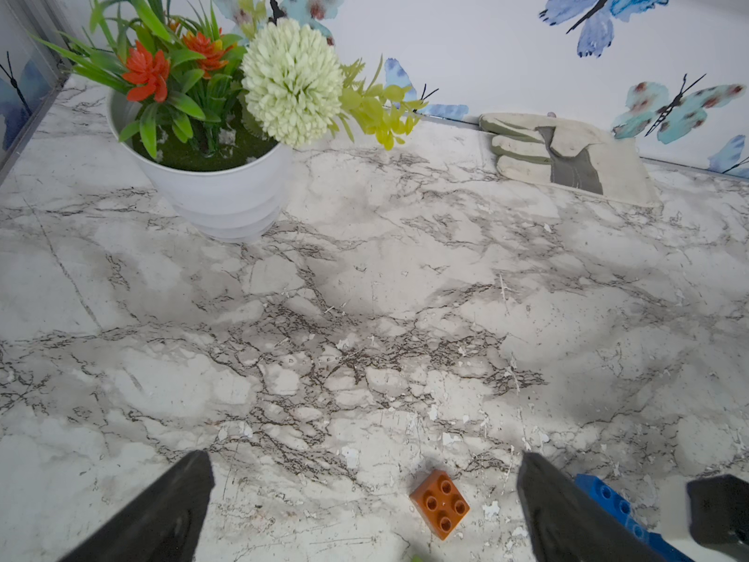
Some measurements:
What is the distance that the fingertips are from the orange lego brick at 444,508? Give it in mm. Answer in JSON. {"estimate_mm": 192}
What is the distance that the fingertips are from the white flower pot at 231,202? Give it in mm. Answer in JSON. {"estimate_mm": 208}
